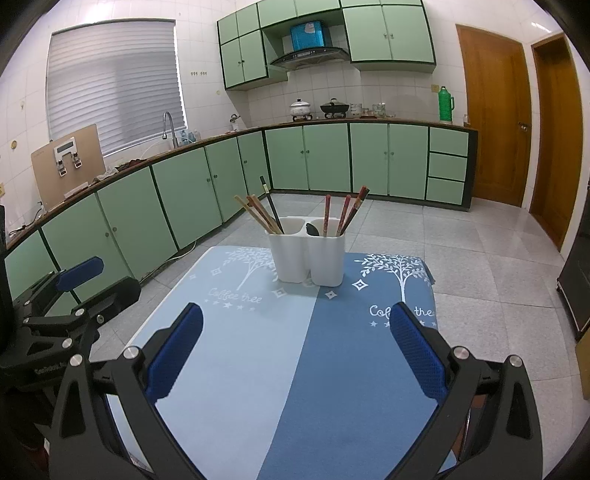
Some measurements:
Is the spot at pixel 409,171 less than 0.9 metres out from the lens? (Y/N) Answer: N
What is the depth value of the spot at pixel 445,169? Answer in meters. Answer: 1.62 metres
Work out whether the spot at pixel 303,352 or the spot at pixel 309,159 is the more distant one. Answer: the spot at pixel 309,159
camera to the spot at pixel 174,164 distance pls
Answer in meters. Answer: 1.41 metres
